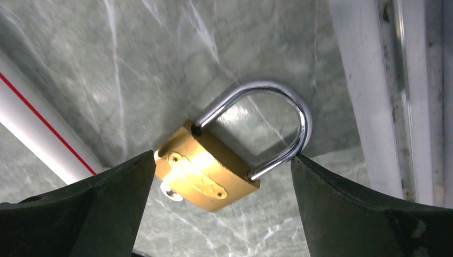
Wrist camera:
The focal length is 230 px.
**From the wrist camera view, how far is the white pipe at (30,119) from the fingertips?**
12.3 centimetres.

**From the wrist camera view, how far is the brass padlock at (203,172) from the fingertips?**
1.5 centimetres.

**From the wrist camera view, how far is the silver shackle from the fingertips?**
4.0 centimetres.

